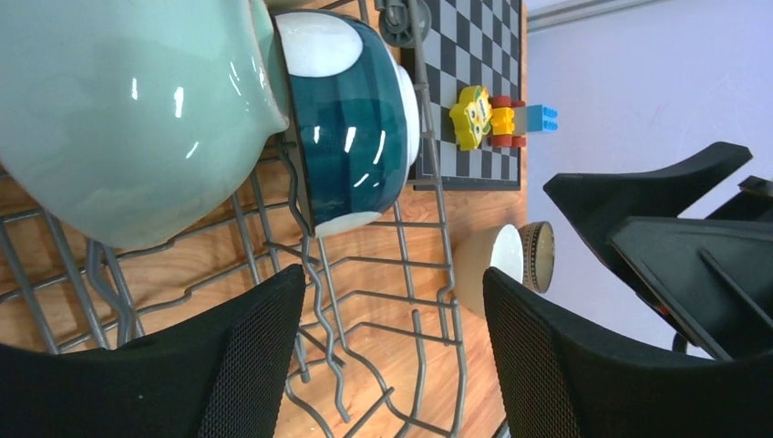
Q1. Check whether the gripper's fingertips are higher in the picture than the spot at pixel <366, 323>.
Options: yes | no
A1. yes

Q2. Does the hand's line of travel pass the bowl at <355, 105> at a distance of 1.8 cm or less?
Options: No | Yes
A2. No

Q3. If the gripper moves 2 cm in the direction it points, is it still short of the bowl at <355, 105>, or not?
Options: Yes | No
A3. Yes

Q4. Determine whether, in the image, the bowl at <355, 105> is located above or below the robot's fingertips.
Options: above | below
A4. above

